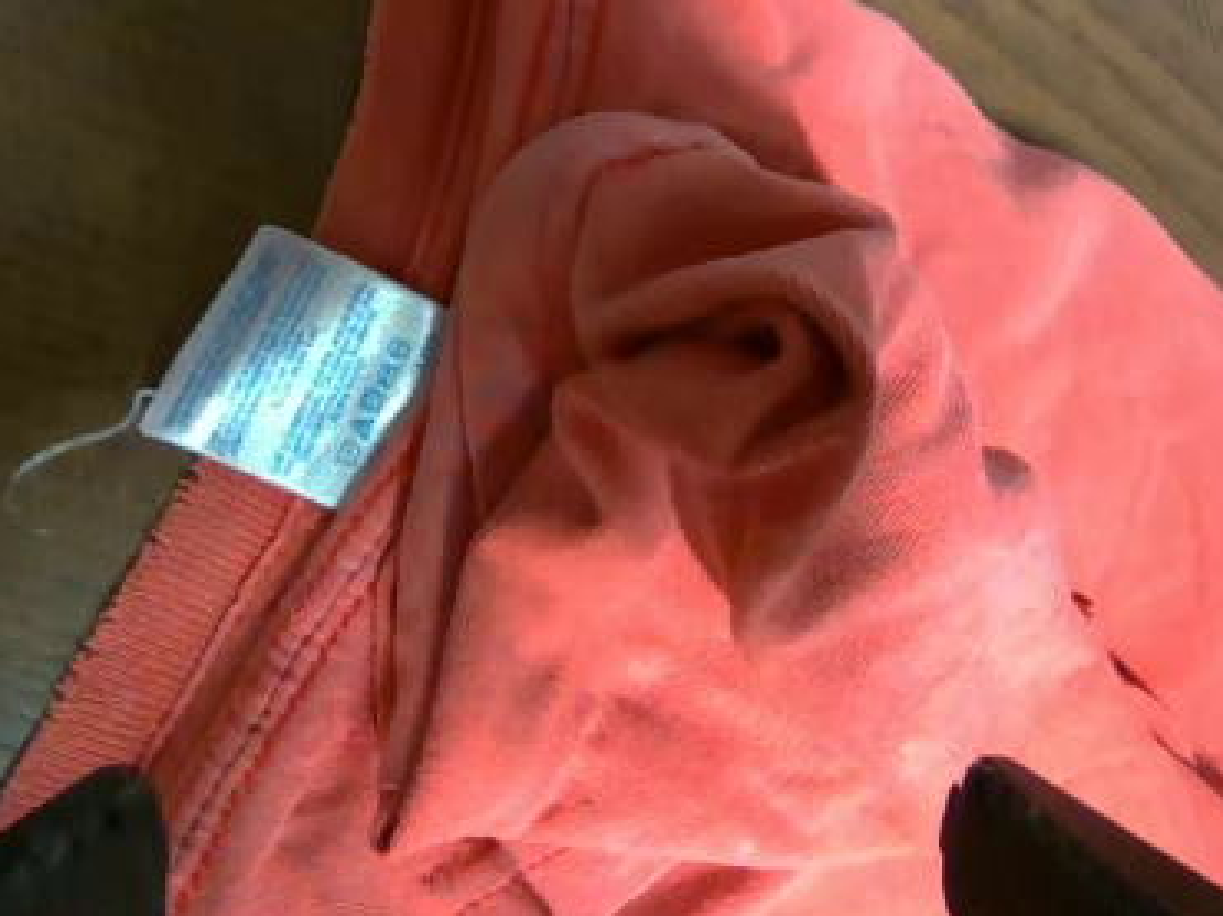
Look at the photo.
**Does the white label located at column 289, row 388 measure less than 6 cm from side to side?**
yep

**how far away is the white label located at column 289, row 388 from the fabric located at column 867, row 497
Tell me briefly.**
Around 7.7 cm, point to point.

